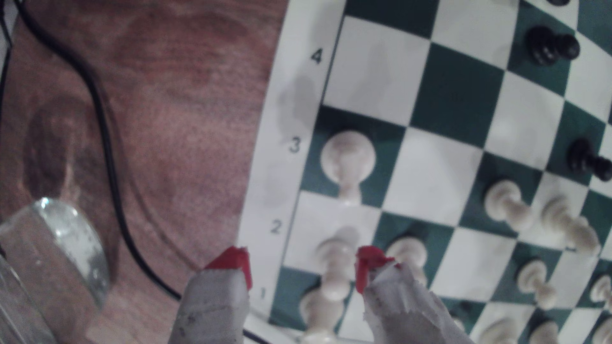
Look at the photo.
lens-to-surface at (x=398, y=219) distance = 0.17 m.
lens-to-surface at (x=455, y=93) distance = 0.16 m.
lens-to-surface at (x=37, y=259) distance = 0.13 m.
